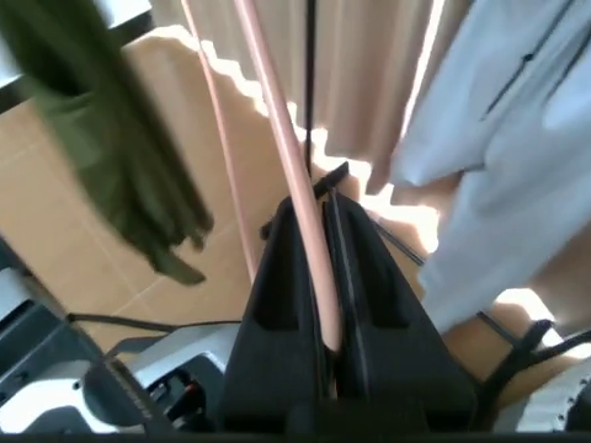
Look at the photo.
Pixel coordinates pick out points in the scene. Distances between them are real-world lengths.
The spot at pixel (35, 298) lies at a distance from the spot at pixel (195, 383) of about 526 millimeters.
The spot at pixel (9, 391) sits 374 millimeters from the camera.
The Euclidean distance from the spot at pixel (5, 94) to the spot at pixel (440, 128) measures 1591 millimeters.
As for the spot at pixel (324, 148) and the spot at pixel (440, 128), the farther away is the spot at pixel (324, 148).
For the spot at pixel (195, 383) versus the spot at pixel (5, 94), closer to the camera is the spot at pixel (195, 383).
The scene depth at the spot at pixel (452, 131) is 792 millimeters.
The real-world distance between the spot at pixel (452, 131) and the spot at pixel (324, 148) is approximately 672 millimeters.
